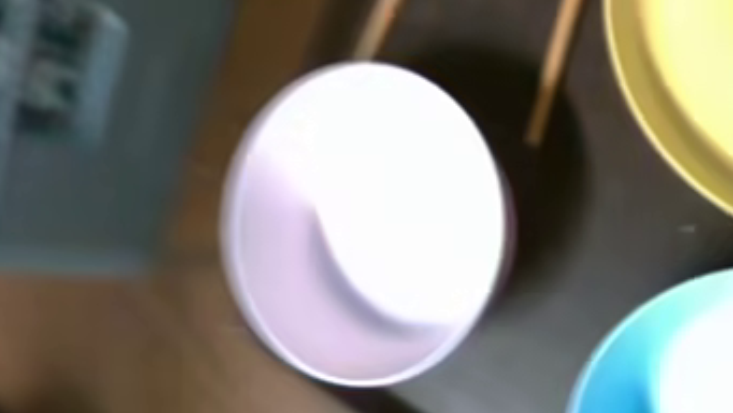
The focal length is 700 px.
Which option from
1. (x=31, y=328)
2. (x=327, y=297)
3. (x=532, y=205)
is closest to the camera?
(x=532, y=205)

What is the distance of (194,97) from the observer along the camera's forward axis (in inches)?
14.66

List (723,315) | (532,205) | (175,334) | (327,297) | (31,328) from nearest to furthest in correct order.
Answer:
(723,315) < (532,205) < (327,297) < (175,334) < (31,328)

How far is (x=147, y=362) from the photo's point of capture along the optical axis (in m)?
0.388

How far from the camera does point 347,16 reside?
32.9 centimetres

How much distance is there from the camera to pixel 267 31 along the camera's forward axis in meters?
0.355

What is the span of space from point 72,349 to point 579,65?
335 millimetres

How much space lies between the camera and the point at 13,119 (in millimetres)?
300

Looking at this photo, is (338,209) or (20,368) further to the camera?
(20,368)

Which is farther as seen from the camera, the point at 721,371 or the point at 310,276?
the point at 310,276

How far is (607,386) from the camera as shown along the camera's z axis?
0.222m

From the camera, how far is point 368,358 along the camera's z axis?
0.908 feet

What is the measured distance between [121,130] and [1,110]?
6.0cm

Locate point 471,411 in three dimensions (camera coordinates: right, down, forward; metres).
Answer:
(0.044, 0.086, 0.284)

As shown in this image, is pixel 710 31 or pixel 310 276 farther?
pixel 310 276

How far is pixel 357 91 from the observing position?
278mm

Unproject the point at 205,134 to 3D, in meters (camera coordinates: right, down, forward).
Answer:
(-0.085, -0.037, 0.374)

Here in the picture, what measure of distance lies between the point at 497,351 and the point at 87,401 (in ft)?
0.872

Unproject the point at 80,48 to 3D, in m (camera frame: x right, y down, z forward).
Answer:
(-0.125, -0.069, 0.314)

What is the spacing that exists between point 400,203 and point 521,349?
80 millimetres

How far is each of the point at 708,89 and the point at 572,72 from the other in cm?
4.9

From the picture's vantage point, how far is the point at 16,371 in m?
0.451

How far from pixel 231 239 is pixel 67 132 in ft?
0.317
